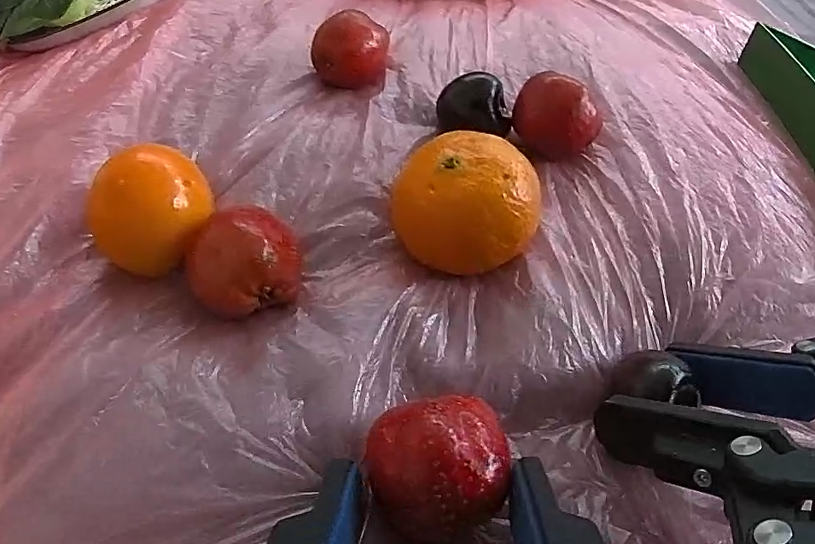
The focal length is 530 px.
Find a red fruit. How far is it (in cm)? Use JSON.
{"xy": [439, 468], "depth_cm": 10.5}
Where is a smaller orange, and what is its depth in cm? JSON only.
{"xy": [148, 206], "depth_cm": 13.0}
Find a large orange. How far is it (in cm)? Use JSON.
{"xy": [467, 201], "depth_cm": 13.8}
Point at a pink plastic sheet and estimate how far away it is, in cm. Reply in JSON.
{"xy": [2, 447], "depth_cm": 10.3}
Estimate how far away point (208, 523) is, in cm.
10.4
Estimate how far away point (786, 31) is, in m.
0.311
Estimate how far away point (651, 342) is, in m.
0.140
